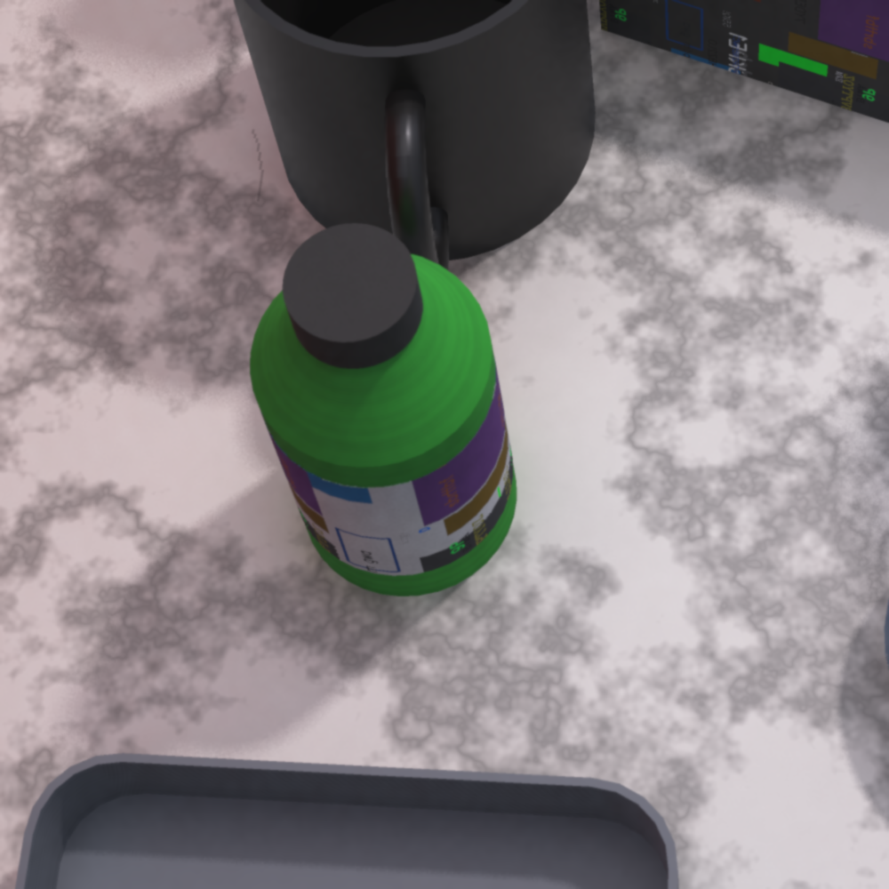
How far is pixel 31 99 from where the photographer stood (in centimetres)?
69.3

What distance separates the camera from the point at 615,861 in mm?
576

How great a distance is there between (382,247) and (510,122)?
96mm

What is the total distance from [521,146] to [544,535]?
4.03 inches

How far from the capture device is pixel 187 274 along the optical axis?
663 mm

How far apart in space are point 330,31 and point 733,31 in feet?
0.386

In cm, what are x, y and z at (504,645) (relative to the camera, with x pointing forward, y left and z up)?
(60.6, -1.5, -5.2)

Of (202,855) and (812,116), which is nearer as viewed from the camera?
(202,855)

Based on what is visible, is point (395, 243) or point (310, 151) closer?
point (395, 243)

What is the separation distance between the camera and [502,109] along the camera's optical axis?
599 millimetres

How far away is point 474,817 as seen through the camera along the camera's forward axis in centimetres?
58.4

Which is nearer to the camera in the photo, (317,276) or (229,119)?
(317,276)

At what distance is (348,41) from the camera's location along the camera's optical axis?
0.686 m

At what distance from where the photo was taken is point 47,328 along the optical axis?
66.0 cm

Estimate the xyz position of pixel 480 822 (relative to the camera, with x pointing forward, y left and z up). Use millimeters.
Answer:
(584, -9, -94)

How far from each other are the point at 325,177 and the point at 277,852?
0.179m

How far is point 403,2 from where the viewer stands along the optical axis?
69.0 cm
